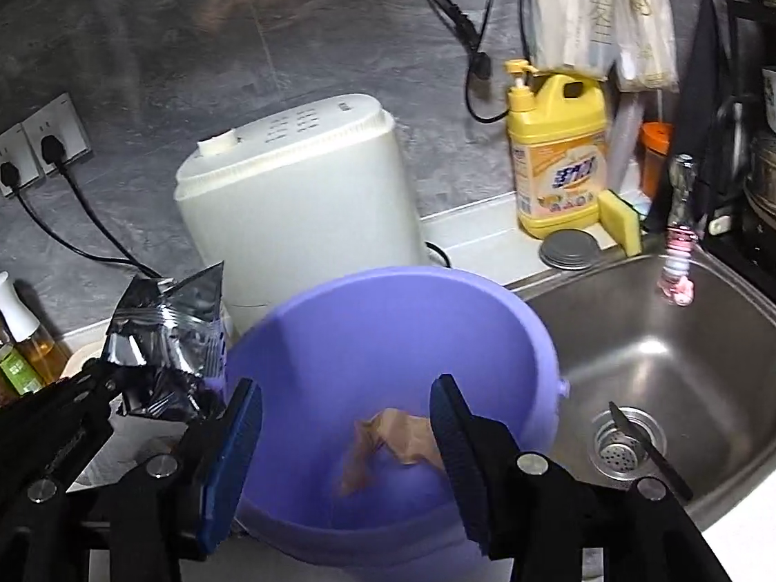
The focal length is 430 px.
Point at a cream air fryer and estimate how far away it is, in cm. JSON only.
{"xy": [302, 199], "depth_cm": 31.0}
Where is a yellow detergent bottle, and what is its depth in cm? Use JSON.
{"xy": [556, 124], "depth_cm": 45.2}
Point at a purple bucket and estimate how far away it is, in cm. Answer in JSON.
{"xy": [360, 345], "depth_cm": 30.9}
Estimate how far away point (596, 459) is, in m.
0.423
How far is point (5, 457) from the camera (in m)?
0.088
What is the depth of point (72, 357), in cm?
58.5
